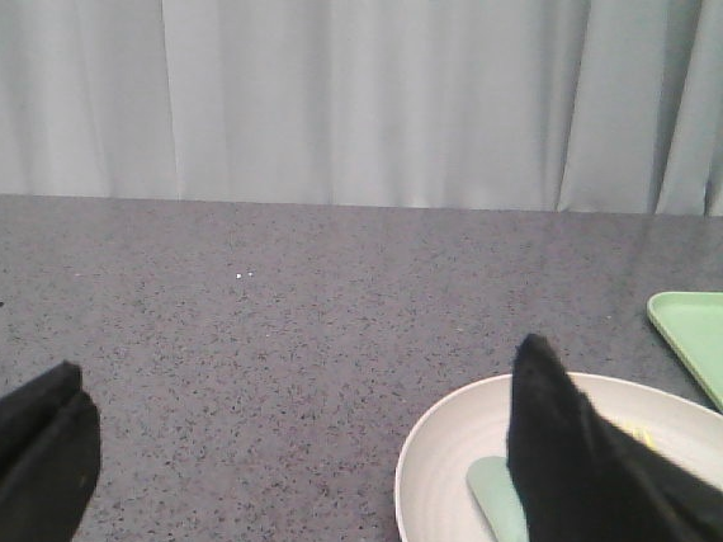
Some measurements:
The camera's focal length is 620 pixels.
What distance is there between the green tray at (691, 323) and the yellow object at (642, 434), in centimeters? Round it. Best guess: 17 cm.
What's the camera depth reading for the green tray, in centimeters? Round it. Looks like 50 cm.
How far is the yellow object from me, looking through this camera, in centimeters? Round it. The depth is 38 cm.
